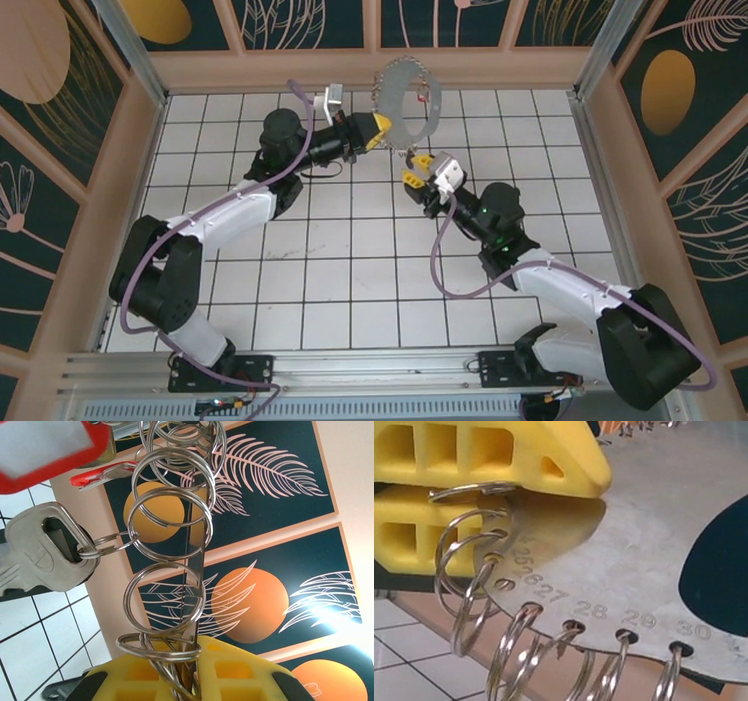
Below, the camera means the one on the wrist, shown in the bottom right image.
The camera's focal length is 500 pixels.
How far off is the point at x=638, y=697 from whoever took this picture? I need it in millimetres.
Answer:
Looking through the camera, the point at x=638, y=697 is about 601 millimetres away.
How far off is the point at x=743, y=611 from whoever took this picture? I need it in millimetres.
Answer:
Looking through the camera, the point at x=743, y=611 is about 537 millimetres away.
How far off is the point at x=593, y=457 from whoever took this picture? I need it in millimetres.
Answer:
Looking through the camera, the point at x=593, y=457 is about 130 millimetres away.
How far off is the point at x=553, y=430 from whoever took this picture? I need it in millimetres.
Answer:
Looking through the camera, the point at x=553, y=430 is about 119 millimetres away.
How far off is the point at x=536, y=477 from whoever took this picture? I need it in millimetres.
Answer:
Looking through the camera, the point at x=536, y=477 is about 123 millimetres away.
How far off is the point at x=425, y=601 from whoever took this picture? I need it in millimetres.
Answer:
Looking through the camera, the point at x=425, y=601 is about 828 millimetres away.
